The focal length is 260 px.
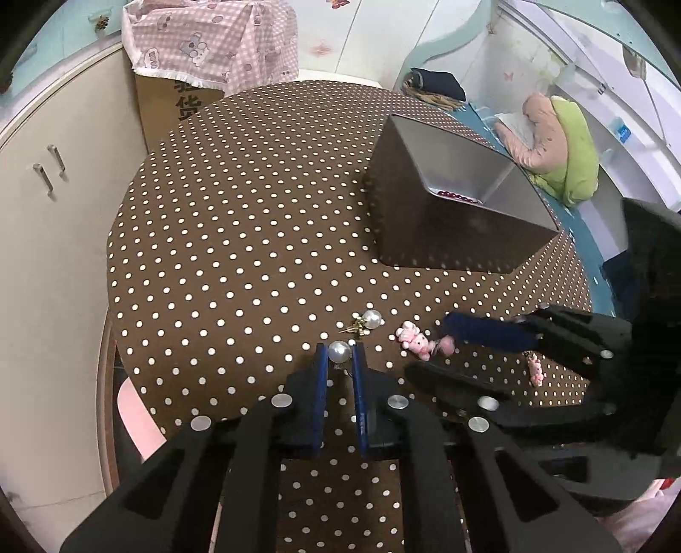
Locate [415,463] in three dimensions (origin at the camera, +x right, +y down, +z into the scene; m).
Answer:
(0.019, 0.045, 0.053)

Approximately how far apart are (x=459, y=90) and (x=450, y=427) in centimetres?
168.0

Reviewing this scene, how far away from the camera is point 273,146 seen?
21.9 centimetres

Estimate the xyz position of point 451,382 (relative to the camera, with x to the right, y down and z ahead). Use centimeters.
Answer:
(5.1, 4.5, 10.9)

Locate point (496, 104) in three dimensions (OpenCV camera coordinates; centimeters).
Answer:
(111.8, -131.1, 131.9)

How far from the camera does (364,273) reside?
0.17 m

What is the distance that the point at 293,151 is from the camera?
22.0 cm

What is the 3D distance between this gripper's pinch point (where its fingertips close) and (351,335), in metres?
0.02

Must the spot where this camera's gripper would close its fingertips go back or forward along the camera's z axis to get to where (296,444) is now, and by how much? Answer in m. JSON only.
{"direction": "back", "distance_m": 0.064}

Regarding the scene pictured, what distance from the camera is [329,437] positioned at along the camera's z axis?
12.1 centimetres

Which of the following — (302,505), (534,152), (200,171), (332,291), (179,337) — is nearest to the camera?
(302,505)

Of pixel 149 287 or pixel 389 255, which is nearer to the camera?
pixel 149 287

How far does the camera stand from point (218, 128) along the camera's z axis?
218 millimetres

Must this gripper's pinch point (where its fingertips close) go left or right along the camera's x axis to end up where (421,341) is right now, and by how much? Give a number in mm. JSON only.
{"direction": "right", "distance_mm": 50}

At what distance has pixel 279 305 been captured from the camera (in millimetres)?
150

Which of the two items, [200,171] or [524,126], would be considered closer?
[200,171]

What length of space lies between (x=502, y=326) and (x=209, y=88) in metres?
0.93

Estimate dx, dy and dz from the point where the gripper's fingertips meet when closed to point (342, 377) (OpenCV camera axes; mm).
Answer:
(1, 16, 10)

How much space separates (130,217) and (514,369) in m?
0.32

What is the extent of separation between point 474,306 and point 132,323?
237mm

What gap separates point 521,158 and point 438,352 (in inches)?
59.84

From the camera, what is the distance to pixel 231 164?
19.6cm

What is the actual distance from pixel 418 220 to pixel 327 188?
9.5 cm

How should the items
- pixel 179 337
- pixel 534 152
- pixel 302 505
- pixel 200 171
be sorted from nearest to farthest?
pixel 302 505 → pixel 179 337 → pixel 200 171 → pixel 534 152

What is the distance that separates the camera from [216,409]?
11.4 centimetres

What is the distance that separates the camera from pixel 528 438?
72 millimetres

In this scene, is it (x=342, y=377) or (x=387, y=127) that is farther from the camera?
(x=387, y=127)
